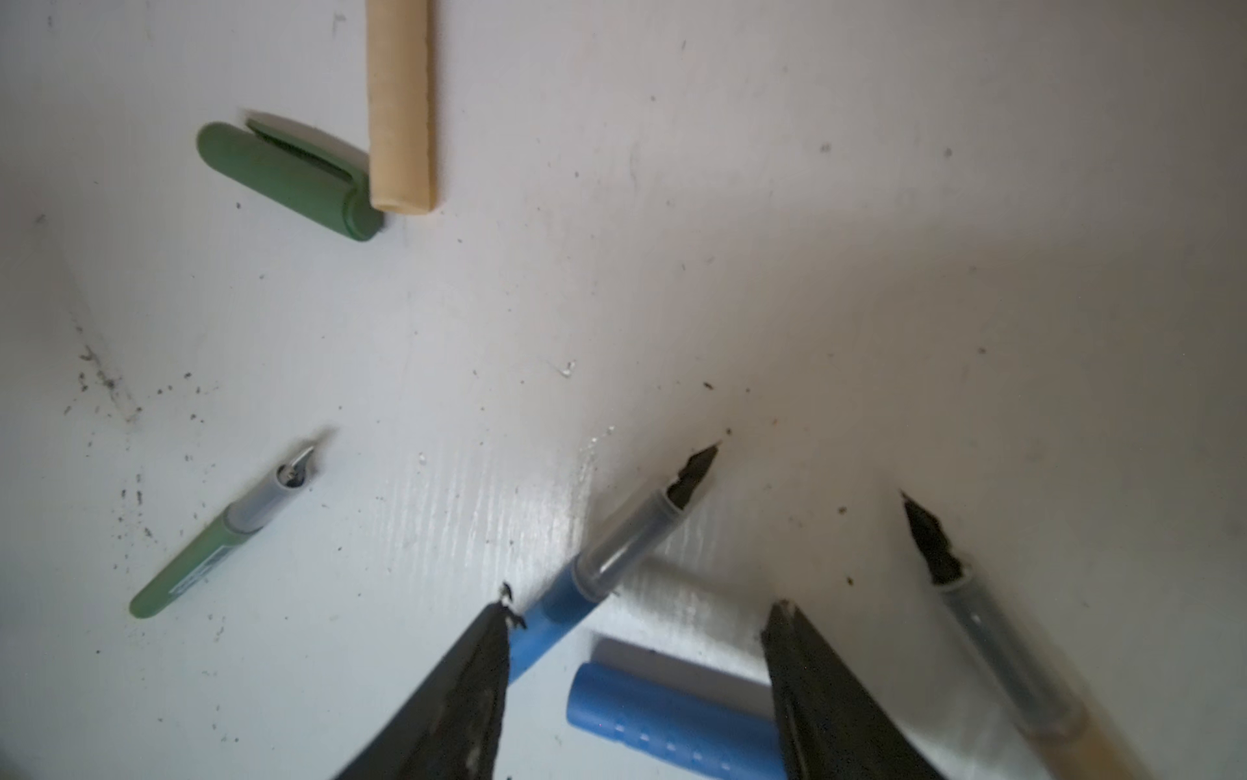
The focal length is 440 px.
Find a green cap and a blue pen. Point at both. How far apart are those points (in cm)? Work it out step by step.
Green cap: at (270, 160), depth ≈ 11.4 cm
Blue pen: at (586, 580), depth ≈ 10.4 cm
Difference across the image ≈ 12.9 cm
Depth difference = 11.4 - 10.4 = 1.0 cm
Total distance = √(difference across the image² + depth difference²) = √(12.9² + 1.0²) = 12.9 cm
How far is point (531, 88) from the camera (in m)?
0.100
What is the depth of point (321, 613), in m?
0.144
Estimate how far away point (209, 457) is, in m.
0.152
